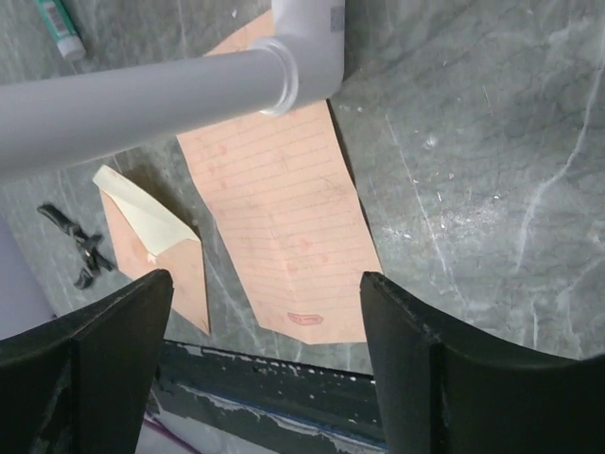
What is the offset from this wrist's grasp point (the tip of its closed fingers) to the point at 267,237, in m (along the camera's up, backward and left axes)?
(0.011, -0.134, 0.012)

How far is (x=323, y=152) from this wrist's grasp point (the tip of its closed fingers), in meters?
0.108

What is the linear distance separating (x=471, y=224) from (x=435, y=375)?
13.9 cm

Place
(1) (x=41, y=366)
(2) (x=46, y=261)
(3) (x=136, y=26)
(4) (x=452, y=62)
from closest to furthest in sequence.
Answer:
1. (1) (x=41, y=366)
2. (4) (x=452, y=62)
3. (3) (x=136, y=26)
4. (2) (x=46, y=261)

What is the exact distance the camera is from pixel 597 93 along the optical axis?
6.08 inches

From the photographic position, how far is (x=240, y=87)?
0.497 feet

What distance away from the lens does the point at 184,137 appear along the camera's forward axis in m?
0.303

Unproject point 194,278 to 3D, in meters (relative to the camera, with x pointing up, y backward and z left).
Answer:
(-0.049, -0.383, 0.103)

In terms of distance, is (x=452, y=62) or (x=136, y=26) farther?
(x=136, y=26)

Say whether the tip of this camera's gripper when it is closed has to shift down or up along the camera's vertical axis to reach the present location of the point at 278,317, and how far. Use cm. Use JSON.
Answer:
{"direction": "down", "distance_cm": 5.2}

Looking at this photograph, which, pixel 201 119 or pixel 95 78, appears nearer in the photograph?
pixel 95 78

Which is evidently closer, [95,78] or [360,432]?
[95,78]

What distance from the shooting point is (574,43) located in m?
0.152

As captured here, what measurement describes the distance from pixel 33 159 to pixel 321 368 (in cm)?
26.7

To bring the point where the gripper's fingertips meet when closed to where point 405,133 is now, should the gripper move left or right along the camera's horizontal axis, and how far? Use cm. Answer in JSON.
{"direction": "right", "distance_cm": 6.3}

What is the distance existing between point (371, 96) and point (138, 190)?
0.785ft

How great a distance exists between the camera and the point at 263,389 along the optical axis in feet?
1.283

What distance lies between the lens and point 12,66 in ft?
1.454

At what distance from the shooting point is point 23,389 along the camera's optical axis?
6.2cm

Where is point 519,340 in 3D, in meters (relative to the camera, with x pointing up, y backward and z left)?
(-0.057, -0.213, -0.110)

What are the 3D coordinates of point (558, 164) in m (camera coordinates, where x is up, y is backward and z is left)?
(0.026, -0.171, -0.104)

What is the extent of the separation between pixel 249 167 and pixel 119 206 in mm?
216

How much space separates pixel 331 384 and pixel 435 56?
246 millimetres

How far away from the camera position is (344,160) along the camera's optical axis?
23.2 centimetres

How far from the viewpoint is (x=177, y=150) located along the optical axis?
32.2cm

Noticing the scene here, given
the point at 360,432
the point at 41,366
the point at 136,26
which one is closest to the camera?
the point at 41,366

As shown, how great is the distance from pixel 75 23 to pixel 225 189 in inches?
8.02
